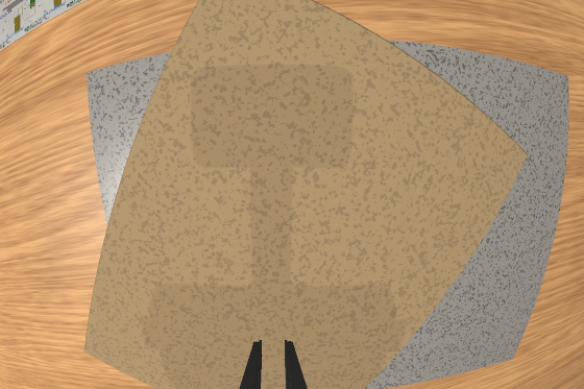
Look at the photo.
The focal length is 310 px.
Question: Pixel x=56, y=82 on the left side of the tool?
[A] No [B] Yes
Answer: B

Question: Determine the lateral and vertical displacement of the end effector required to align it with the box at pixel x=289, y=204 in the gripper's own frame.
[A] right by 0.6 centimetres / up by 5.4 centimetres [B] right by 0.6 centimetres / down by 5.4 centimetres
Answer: A

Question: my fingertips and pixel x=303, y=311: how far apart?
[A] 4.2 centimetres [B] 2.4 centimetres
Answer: B

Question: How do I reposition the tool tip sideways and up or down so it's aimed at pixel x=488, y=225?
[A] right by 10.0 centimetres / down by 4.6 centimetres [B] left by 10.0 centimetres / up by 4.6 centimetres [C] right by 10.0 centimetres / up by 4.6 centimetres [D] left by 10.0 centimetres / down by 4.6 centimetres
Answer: C

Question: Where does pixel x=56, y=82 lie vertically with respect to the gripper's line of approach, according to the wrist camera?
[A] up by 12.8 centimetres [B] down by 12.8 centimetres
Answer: A

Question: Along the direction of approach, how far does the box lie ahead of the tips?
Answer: 2.0 centimetres

